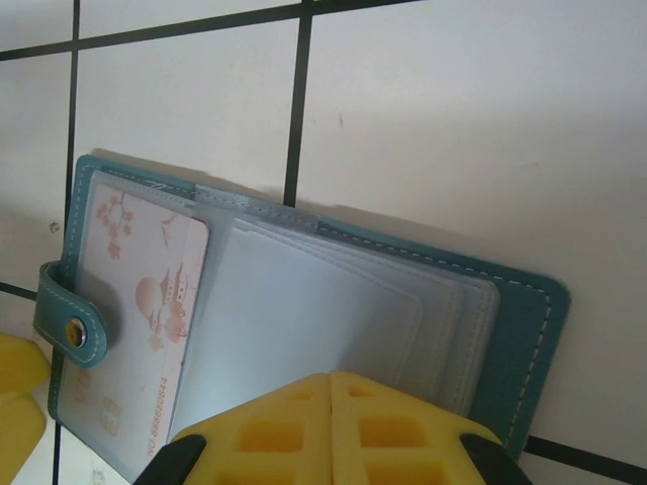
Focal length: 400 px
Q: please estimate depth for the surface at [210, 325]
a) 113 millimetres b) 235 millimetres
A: a
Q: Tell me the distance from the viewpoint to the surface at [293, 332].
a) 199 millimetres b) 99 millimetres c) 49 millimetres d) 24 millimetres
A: b
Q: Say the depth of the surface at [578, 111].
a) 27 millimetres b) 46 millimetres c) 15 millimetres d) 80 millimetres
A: d
